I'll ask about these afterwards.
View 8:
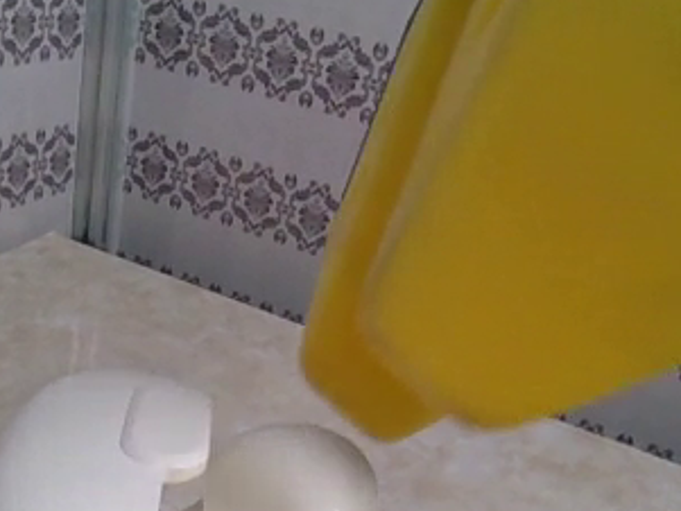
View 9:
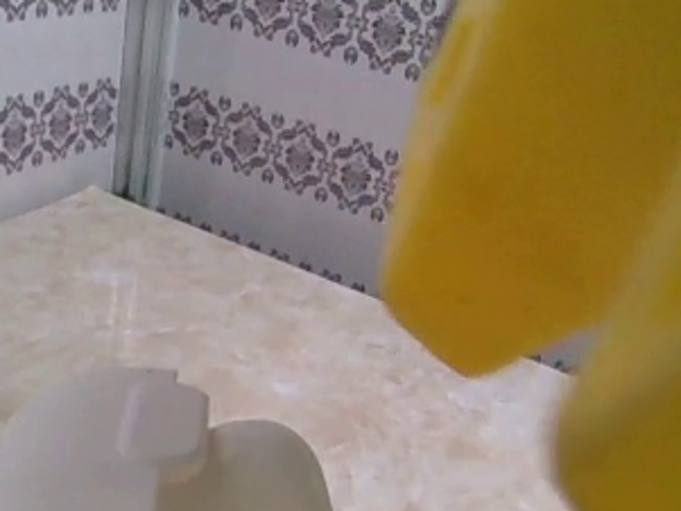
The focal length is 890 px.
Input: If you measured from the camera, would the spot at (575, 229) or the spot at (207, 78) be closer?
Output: the spot at (575, 229)
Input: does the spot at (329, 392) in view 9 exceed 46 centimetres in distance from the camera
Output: yes
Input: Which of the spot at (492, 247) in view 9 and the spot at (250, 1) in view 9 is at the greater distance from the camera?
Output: the spot at (250, 1) in view 9
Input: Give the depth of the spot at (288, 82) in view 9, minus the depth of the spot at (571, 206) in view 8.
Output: 79.4 centimetres
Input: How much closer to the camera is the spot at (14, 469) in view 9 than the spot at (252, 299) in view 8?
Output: 83.5 centimetres
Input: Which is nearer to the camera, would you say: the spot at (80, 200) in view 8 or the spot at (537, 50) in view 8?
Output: the spot at (537, 50) in view 8
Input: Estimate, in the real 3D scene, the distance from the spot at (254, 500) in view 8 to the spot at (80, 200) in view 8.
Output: about 88.6 centimetres
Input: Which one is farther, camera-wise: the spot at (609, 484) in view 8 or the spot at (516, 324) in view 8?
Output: the spot at (609, 484) in view 8
